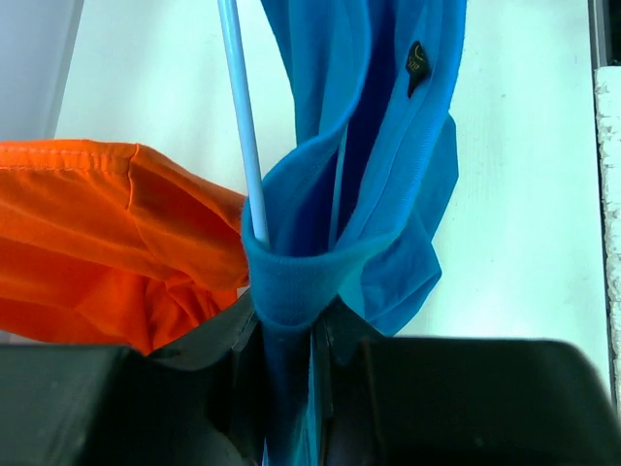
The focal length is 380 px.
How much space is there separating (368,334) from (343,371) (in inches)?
1.21

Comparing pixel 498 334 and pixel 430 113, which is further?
pixel 498 334

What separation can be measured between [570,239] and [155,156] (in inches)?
16.05

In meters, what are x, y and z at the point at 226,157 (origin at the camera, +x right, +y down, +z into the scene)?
(-0.103, -0.104, 0.488)

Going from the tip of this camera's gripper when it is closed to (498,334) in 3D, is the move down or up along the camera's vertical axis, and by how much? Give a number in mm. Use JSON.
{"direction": "down", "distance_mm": 82}

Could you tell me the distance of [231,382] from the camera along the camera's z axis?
0.251ft

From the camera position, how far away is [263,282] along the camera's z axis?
95mm

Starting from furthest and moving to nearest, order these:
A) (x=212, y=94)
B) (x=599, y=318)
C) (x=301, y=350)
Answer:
(x=212, y=94) → (x=599, y=318) → (x=301, y=350)

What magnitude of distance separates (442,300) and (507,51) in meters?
0.303

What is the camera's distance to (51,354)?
3.3 centimetres

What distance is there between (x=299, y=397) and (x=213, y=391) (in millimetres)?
59

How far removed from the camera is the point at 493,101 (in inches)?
17.14

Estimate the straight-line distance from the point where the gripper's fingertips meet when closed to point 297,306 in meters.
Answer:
0.051

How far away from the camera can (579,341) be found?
37.3 centimetres

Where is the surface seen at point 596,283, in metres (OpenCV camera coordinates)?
(0.294, 0.046, 0.380)

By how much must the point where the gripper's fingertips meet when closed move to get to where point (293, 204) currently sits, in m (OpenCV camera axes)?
(0.001, -0.028, -0.023)

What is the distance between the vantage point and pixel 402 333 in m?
0.406

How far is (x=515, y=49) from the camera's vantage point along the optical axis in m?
0.442

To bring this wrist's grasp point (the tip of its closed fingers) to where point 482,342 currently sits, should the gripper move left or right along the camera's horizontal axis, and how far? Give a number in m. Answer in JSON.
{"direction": "right", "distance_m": 0.021}

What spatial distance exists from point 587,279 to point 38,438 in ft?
1.538

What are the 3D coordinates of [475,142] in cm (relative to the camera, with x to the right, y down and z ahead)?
(19.3, -11.0, 43.0)

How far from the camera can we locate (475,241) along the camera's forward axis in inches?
16.13

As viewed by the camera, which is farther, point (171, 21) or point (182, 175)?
point (171, 21)

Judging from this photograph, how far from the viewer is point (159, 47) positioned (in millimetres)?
542

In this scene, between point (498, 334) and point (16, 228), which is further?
point (498, 334)

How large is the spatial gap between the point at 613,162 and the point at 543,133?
7.4 cm

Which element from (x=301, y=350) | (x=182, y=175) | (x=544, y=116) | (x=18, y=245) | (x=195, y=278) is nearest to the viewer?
(x=301, y=350)
